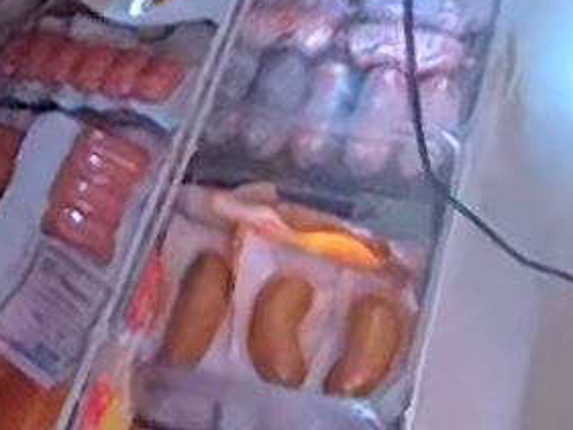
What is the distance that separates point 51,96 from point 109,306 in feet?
0.46

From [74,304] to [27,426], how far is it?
5.1 cm

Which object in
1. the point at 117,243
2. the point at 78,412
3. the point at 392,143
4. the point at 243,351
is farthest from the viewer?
the point at 392,143

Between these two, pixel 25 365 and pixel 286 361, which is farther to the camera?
pixel 286 361

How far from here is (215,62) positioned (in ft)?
1.81

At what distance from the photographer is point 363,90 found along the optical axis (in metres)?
0.84

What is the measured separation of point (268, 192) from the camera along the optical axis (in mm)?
797

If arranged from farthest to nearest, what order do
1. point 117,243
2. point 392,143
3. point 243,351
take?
point 392,143 > point 243,351 > point 117,243

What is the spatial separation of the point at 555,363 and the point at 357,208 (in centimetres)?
37.9

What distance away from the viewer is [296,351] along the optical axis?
741 mm

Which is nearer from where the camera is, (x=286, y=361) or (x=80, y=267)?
(x=80, y=267)

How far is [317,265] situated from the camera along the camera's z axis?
0.78 m

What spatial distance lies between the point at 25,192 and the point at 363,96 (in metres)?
0.39

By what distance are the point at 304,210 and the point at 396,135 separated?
0.09 metres

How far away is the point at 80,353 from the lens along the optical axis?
0.43m

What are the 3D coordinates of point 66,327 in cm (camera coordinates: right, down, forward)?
(-8.5, 4.3, 44.9)

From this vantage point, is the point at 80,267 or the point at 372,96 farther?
the point at 372,96

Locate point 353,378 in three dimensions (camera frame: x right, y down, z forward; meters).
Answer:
(0.040, 0.098, 0.721)

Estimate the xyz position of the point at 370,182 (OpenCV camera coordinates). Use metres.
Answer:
(0.058, -0.023, 0.827)

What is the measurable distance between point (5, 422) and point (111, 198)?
123 millimetres

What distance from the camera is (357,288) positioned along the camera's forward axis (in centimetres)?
76.9

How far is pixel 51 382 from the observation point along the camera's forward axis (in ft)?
1.43

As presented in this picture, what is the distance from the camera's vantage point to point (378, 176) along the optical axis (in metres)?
0.83
